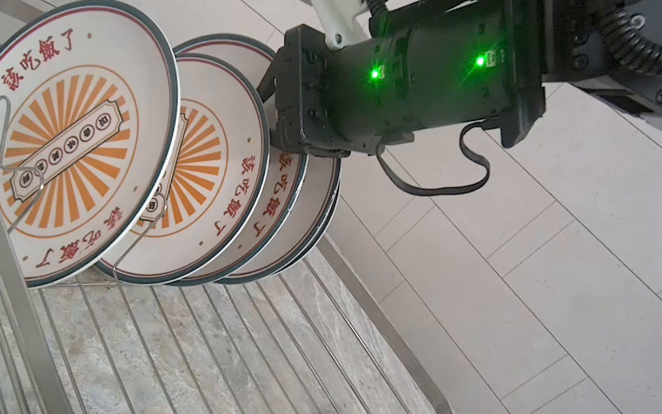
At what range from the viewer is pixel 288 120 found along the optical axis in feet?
0.949

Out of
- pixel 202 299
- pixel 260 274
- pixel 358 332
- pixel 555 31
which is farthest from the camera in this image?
pixel 358 332

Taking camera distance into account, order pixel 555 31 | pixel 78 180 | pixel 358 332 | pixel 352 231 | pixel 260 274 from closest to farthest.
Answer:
pixel 555 31 < pixel 78 180 < pixel 260 274 < pixel 358 332 < pixel 352 231

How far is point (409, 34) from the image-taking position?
0.263m

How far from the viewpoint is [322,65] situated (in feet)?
0.961

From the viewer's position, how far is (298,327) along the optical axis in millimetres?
507

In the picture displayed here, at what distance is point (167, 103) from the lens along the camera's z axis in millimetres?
250

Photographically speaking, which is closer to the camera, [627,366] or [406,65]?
[406,65]

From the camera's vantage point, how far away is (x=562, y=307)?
2.345ft

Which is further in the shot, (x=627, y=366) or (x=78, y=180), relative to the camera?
(x=627, y=366)

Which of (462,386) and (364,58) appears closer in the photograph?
(364,58)

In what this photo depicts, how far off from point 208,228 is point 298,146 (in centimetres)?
9.3

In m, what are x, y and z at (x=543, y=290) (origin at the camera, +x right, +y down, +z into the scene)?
(0.325, 0.128, 0.729)

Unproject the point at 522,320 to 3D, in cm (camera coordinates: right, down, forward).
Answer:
(29.9, 17.6, 73.7)

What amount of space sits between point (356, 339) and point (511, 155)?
39.7 cm

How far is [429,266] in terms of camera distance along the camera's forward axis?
2.675 feet

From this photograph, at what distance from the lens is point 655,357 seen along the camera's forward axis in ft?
2.156

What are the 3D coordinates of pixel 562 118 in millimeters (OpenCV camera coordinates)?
(350, -121, 752)

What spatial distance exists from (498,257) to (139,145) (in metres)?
0.651

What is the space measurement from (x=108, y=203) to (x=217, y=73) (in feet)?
0.501

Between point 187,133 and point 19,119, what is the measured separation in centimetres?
11.9

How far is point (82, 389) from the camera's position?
257 millimetres

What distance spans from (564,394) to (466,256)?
9.45 inches
